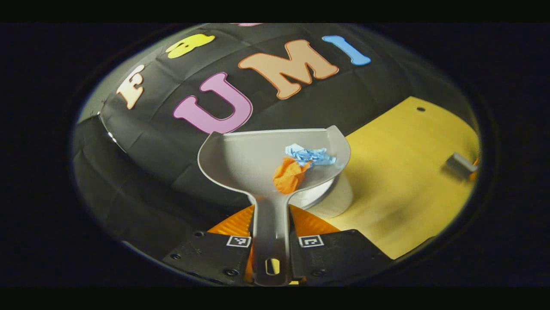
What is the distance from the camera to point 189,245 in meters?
0.051

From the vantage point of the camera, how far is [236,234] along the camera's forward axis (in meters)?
0.078

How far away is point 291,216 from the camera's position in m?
0.103

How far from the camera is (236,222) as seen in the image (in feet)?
0.303

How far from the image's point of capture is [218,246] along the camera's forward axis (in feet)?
0.186

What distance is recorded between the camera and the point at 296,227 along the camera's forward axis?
0.087m

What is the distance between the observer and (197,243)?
0.055 m

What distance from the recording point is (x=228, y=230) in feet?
0.270

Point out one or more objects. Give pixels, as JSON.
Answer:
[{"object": "dustpan", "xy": [249, 162]}]
